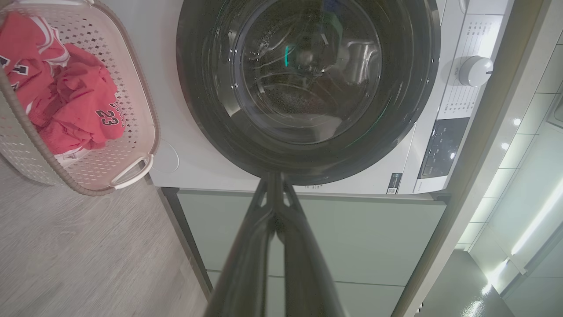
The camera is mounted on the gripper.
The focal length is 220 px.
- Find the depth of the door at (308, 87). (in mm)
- 482 mm
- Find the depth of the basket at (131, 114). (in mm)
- 481 mm
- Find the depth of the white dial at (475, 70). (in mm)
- 401 mm
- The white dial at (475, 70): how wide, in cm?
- 6.2 cm
